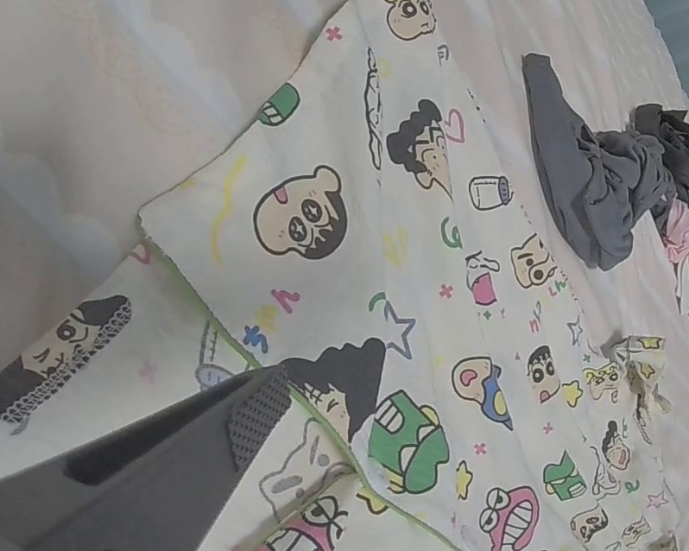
closer to viewer the spot at (265, 497) vs the spot at (528, 440): The spot at (265, 497).
closer to viewer the spot at (265, 134) vs the spot at (425, 8): The spot at (265, 134).
closer to viewer the spot at (319, 541) vs the spot at (544, 402): The spot at (319, 541).
